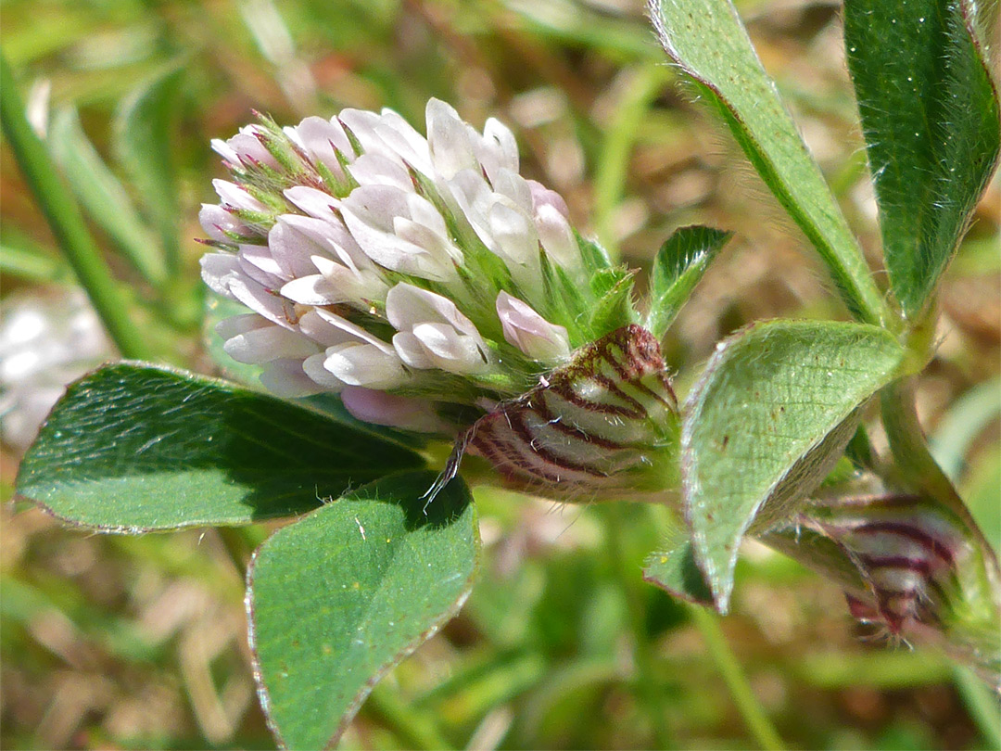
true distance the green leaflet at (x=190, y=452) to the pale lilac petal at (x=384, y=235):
0.012m
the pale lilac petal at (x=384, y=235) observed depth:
0.049m
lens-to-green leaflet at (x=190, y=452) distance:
0.056m
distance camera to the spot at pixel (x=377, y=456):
0.056m
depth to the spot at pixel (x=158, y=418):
0.056m
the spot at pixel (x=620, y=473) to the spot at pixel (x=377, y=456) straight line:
0.009m
